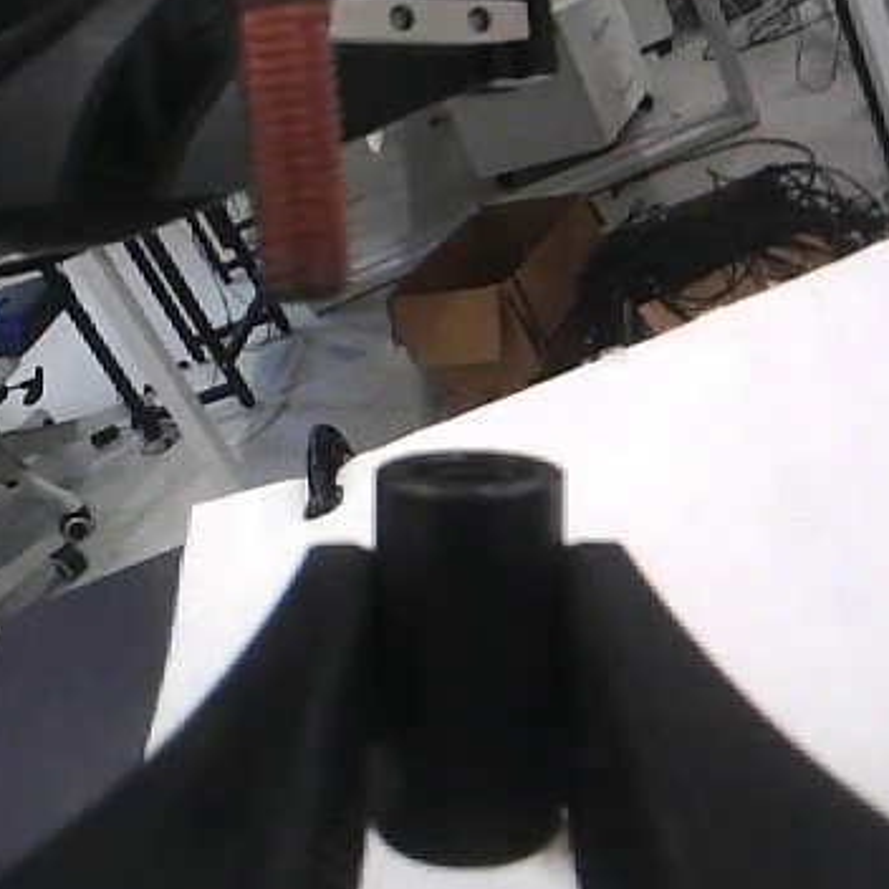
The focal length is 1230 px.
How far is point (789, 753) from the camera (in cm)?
8.1
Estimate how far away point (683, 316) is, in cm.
190.0
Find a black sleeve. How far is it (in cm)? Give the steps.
Position in the image: (468, 660)
Opposite edges: (471, 453), (476, 867)
Apparent size = √((476 - 471)² + (867 - 453)²) = 414 px
True size ≈ 3.4 cm
Distance from the camera = focal length × true size / apparent size = 1230 × 3.4 / 414 = 10.1 cm
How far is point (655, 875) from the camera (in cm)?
7.6
